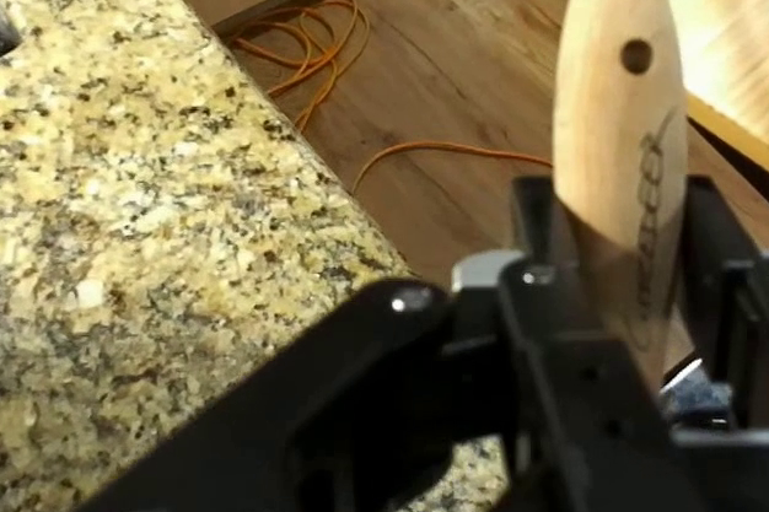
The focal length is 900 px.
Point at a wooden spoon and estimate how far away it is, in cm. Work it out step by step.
Position in the image: (613, 117)
Endpoints: (552, 157), (688, 157)
Apparent size = 688 - 552 = 136 px
Real size ≈ 2.3 cm
Distance = focal length · real size / apparent size = 900 · 2.3 / 136 = 15.2 cm
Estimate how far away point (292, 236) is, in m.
0.452
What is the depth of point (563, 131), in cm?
15.3
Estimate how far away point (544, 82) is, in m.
1.672
